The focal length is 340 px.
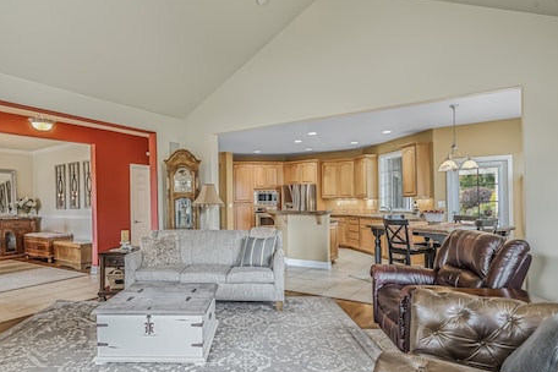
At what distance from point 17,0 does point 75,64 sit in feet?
3.31

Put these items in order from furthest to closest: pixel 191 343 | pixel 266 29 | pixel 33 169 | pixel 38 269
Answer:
pixel 33 169
pixel 38 269
pixel 266 29
pixel 191 343

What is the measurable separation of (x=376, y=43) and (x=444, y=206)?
149 inches

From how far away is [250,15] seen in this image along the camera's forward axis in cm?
449

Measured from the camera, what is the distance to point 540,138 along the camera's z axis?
11.5 ft

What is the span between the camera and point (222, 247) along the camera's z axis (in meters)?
4.32

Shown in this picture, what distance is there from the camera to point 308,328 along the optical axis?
3.37 metres

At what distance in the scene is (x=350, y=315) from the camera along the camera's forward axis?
3868 mm

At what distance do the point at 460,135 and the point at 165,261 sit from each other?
5.73 metres

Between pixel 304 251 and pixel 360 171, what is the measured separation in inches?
130

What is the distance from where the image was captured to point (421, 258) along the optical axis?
6925 mm

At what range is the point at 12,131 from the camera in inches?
192

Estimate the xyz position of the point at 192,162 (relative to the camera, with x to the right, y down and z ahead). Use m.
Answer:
(-1.48, -0.40, 5.71)

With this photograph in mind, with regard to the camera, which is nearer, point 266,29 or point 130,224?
point 266,29

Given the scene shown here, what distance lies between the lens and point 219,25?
4411 mm

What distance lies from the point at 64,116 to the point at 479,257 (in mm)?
4815

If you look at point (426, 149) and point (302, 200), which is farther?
point (302, 200)

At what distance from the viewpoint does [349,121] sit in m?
6.17

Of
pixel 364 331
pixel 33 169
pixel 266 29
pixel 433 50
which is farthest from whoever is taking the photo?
pixel 33 169

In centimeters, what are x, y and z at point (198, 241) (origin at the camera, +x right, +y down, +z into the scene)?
(-106, 73, 437)

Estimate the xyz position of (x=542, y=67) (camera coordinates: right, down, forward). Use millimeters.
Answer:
(2423, -1088, 3513)

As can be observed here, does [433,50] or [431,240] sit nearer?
[433,50]

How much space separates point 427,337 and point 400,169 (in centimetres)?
664
